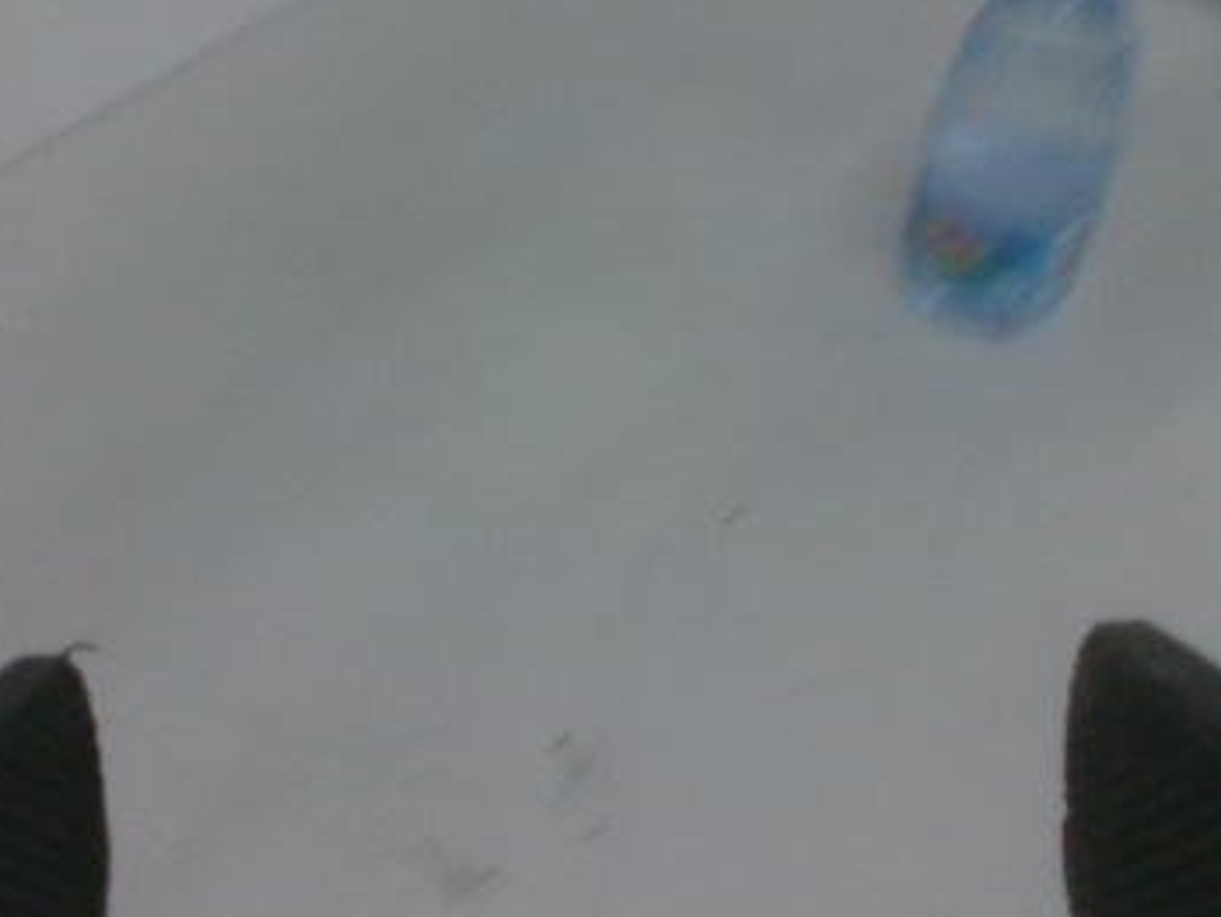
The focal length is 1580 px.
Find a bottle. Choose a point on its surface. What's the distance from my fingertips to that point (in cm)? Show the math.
Where the fingertips would meet: pixel (588, 760), depth ≈ 11.9 cm
Bottle: pixel (1030, 117), depth ≈ 51.2 cm
Forward = object depth - fingertip depth = 51.2 - 11.9 = 39.3 cm
Right of the fingertips ≈ 15.6 cm
Down from the fingertips ≈ -10.5 cm
Distance = sqrt(forward^2 + right^2 + down^2) = sqrt(39.3^2 + 15.6^2 + (-10.5)^2) = 43.6 cm
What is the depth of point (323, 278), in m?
0.625
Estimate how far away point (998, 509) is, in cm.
53.9
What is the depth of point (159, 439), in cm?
57.1
